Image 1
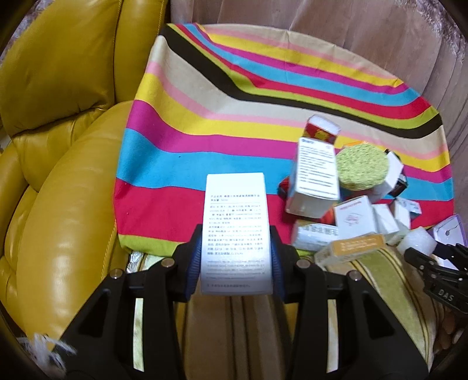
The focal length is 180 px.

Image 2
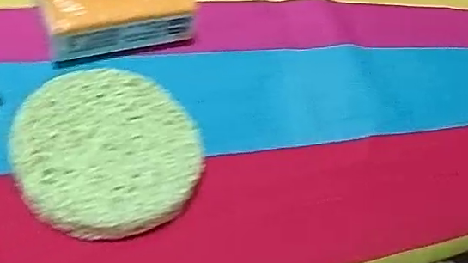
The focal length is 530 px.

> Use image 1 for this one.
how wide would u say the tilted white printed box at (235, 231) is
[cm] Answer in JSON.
{"answer_cm": 4.1}
